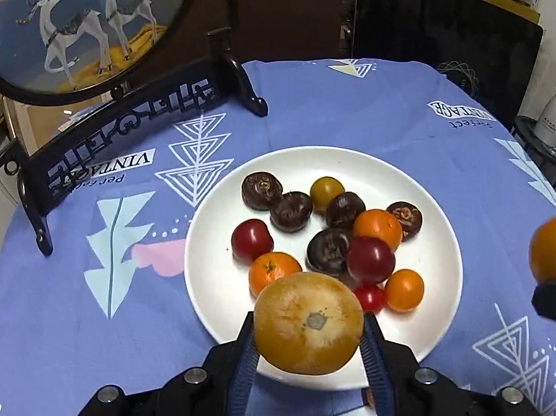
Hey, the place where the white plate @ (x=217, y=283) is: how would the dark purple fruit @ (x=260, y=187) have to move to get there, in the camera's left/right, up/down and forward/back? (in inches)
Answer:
1.3 to the left, 3.6 down, 1.5 back
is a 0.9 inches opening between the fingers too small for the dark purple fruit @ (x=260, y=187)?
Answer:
yes
